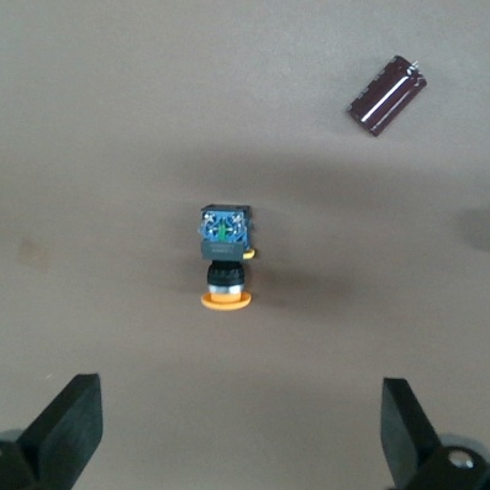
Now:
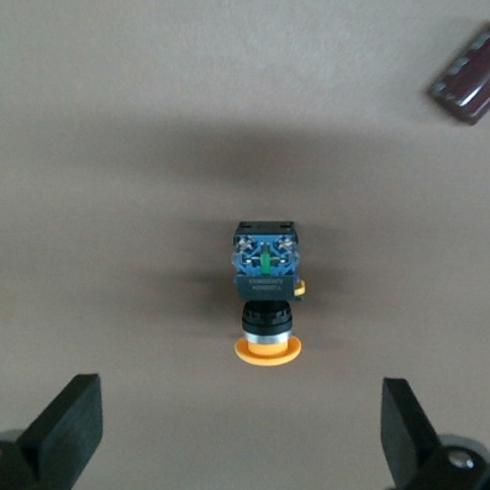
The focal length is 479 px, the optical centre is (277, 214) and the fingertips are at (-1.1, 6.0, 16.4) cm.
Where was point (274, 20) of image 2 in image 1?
[236, 58]
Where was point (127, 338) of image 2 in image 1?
[128, 290]
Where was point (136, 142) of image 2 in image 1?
[138, 144]
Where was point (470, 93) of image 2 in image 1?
[369, 113]
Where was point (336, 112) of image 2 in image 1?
[280, 125]
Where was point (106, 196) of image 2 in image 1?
[116, 182]
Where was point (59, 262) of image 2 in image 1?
[82, 229]
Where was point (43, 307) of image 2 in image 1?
[70, 263]
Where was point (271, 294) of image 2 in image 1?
[226, 255]
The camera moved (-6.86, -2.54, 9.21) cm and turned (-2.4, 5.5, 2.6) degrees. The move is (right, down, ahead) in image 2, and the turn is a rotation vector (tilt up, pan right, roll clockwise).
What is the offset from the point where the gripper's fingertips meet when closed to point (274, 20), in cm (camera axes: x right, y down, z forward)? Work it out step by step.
In image 1: (236, 58)
Lens distortion: small
Corrected for the turn = (236, 58) rotated by (2.4, -5.5, -2.6) degrees = (180, 36)
Disparity in x = 180 - 274 = -94 px
Pixels from centre = 180 - 277 = -97 px
Depth = (focal length * move right - pixels from centre * move ahead) / disparity = (479 * (-6.86) - (-97) * 9.21) / (-94) = (-3285.94 - (-893.37)) / (-94) = -2392.57 / (-94) = 25.5 cm
Right of the camera = (x - centre x) * depth / focal length = (274 - 277) * 25.5 / 479 = -0.2 cm
Down from the camera = (y - centre y) * depth / focal length = (20 - 214) * 25.5 / 479 = -10.3 cm
Offset = (right, down, depth) - fingertips = (-0.2, -10.3, 25.5) - (-1.1, 6.0, 16.4) = (0.9, -16.3, 9.1) cm
Between the fingers? no
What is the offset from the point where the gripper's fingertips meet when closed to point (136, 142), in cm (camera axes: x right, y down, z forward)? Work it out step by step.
In image 1: (138, 144)
Lens distortion: small
Corrected for the turn = (138, 144) rotated by (2.4, -5.5, -2.6) degrees = (82, 128)
Disparity in x = 82 - 136 = -54 px
Pixels from centre = 82 - 277 = -195 px
Depth = (focal length * move right - pixels from centre * move ahead) / disparity = (479 * (-6.86) - (-195) * 9.21) / (-54) = (-3285.94 - (-1795.95)) / (-54) = -1489.99 / (-54) = 27.6 cm
Right of the camera = (x - centre x) * depth / focal length = (136 - 277) * 27.6 / 479 = -8.1 cm
Down from the camera = (y - centre y) * depth / focal length = (142 - 214) * 27.6 / 479 = -4.1 cm
Offset = (right, down, depth) - fingertips = (-8.1, -4.1, 27.6) - (-1.1, 6.0, 16.4) = (-7.0, -10.1, 11.2) cm
Between the fingers? no
